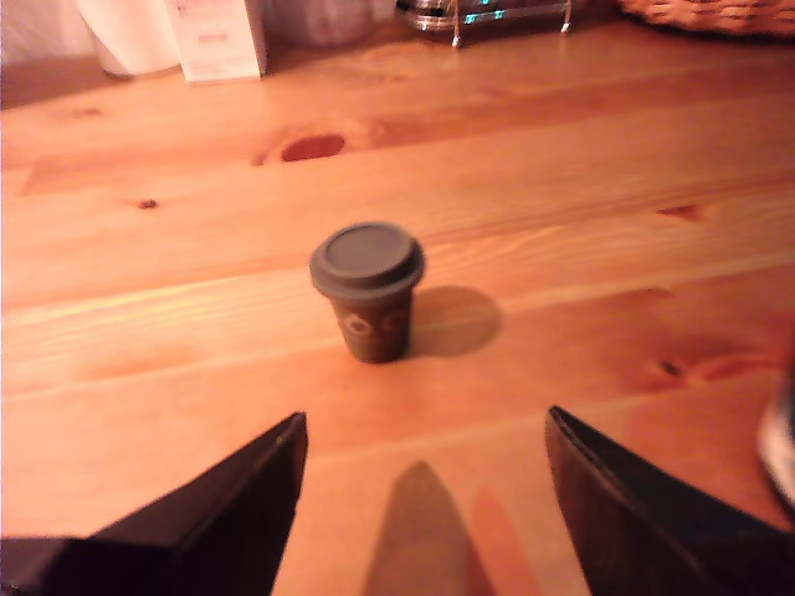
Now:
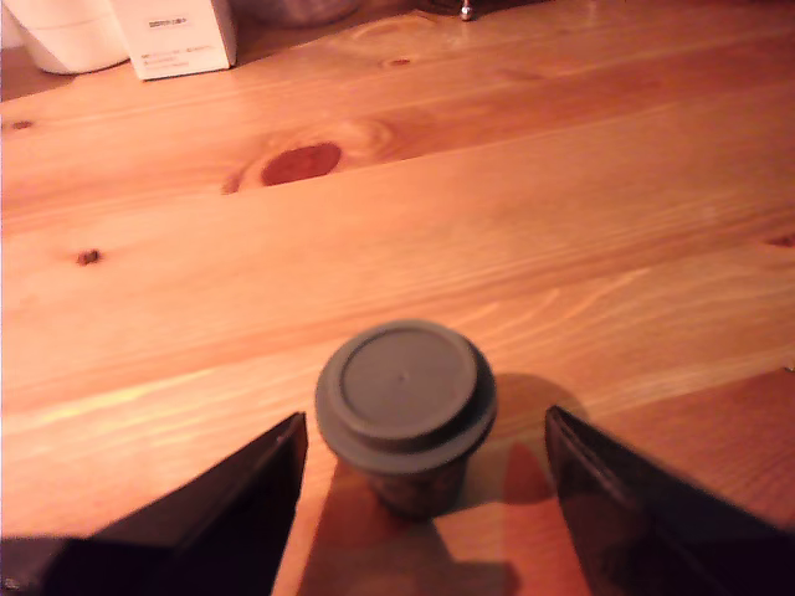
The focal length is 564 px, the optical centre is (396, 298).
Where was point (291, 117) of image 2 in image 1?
[308, 114]
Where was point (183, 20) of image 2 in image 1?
[226, 36]
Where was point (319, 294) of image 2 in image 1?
[320, 234]
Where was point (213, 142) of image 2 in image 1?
[244, 130]
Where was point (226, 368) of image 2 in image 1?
[249, 276]
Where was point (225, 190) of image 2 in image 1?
[252, 164]
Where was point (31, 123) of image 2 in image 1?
[99, 111]
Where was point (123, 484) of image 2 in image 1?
[174, 340]
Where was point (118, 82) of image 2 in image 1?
[169, 83]
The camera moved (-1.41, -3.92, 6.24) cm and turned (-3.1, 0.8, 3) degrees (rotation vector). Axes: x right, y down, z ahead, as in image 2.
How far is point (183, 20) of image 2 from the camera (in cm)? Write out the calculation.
Match in image 1: (226, 36)
Lens distortion: small
With the camera's turn undone = (226, 36) rotated by (3.1, -0.8, -3) degrees = (198, 6)
Shift in x = 198 - 183 = 15 px
Pixels from centre = 198 - 396 = -198 px
Depth = (focal length · move right - pixels from centre · move ahead) / shift = (564 · (-1.41) - (-198) · 6.24) / 15 = (-795.24 - (-1235.52)) / 15 = 440.28 / 15 = 29.4 cm
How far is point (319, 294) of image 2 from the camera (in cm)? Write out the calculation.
Match in image 1: (320, 234)
Lens distortion: small
With the camera's turn undone = (320, 234) rotated by (3.1, -0.8, -3) degrees = (307, 207)
Shift in y = 207 - 294 = -87 px
Pixels from centre = 207 - 298 = -91 px
Depth = (focal length · move down - pixels from centre · move ahead) / shift = (564 · (-3.92) - (-91) · 6.24) / (-87) = (-2210.88 - (-567.84)) / (-87) = -1643.04 / (-87) = 18.9 cm
